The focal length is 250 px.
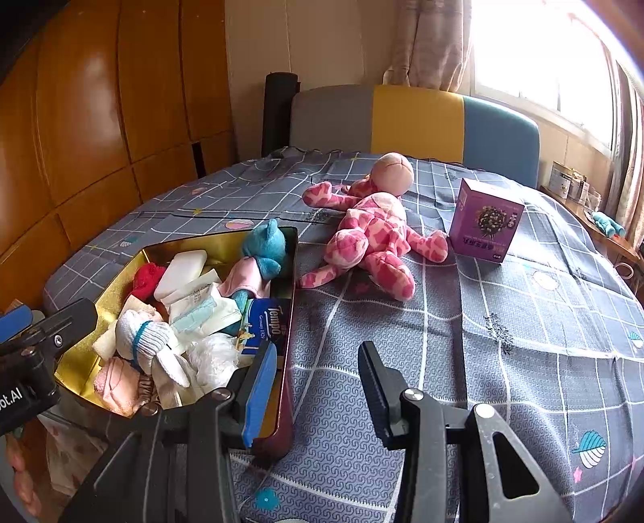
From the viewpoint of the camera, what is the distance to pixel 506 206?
27.6 centimetres

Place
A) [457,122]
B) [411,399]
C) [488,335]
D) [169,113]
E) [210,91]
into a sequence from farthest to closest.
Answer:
[210,91]
[169,113]
[457,122]
[488,335]
[411,399]

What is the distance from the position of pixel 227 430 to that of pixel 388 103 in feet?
3.53

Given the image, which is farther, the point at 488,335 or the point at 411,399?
the point at 488,335

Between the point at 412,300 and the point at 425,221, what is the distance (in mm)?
230

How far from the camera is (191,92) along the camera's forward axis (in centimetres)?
85.4

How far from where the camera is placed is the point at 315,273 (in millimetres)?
299

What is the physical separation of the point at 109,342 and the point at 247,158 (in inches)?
56.68

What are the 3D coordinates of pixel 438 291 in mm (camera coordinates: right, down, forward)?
(157, 13, 290)

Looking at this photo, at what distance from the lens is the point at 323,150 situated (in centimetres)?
94.4

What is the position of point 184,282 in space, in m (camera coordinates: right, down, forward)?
(-0.175, 0.002, 0.293)

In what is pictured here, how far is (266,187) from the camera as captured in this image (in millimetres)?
620

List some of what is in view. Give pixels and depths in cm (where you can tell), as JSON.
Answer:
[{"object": "pink spotted plush giraffe", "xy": [370, 237]}, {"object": "purple carton", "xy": [485, 221], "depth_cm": 30.5}, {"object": "glove", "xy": [141, 334], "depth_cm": 17.0}, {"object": "blue plush bear", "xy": [266, 246], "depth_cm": 27.9}, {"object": "gold tin box", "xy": [113, 290], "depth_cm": 26.7}]

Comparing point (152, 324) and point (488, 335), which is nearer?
point (152, 324)

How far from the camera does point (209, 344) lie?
0.649ft

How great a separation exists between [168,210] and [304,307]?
0.57 meters

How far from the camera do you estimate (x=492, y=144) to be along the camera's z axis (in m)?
0.67

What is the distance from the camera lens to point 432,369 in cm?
20.6
